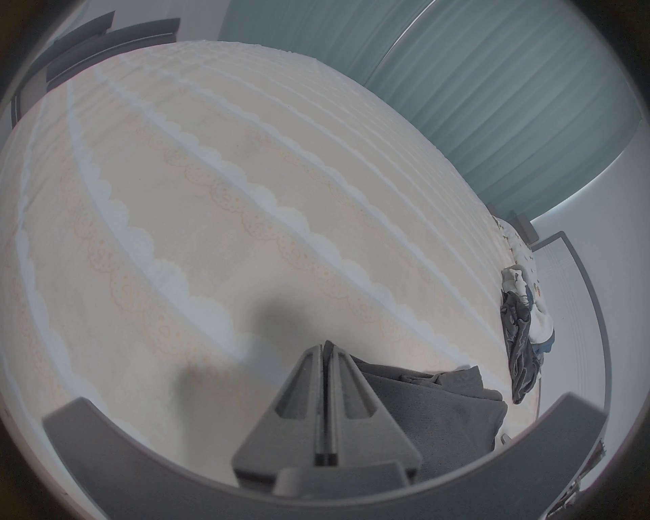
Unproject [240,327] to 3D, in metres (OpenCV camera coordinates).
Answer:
(-0.041, 0.033, 0.077)

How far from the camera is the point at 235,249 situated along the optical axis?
92mm

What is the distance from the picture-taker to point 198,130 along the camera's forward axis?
0.358 ft

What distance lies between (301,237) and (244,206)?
42 mm

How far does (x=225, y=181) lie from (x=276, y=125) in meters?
0.107

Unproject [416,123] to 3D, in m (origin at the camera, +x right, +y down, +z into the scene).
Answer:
(0.652, -0.973, 0.961)

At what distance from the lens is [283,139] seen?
15.1 centimetres

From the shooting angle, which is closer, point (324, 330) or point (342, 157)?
point (324, 330)

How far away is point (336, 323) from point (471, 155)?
1.553 metres

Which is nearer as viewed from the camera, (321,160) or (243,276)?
(243,276)

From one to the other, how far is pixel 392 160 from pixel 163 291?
333 mm

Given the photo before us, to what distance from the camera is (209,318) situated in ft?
0.236

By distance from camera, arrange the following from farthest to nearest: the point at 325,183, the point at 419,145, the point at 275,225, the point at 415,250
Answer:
1. the point at 419,145
2. the point at 415,250
3. the point at 325,183
4. the point at 275,225

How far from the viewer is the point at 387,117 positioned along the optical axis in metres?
0.465

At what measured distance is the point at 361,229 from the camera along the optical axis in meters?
0.146

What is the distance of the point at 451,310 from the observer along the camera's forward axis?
0.546ft

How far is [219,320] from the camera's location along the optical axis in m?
0.074

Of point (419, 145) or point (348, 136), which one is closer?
point (348, 136)

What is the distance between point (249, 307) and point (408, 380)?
0.121 meters

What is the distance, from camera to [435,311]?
15.1cm

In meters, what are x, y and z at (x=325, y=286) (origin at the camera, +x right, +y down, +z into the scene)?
(0.000, 0.016, 0.109)

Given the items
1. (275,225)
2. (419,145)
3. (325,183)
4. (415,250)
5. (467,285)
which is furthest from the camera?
(419,145)

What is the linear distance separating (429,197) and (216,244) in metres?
0.325
